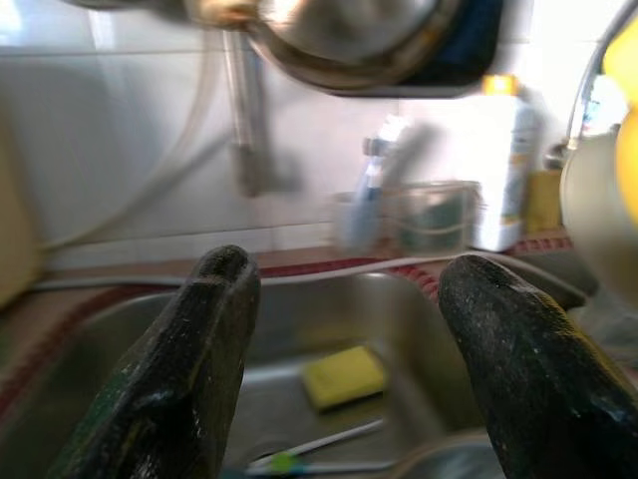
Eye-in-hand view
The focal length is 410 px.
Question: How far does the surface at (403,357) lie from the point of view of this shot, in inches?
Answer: 20.0

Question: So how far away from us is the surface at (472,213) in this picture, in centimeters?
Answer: 53.9

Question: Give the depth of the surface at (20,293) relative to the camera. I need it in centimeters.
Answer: 47.3

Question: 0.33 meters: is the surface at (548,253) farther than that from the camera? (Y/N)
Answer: Y.

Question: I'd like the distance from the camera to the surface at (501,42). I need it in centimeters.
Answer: 55.4

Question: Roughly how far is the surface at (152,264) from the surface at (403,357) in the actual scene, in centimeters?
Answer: 35.8

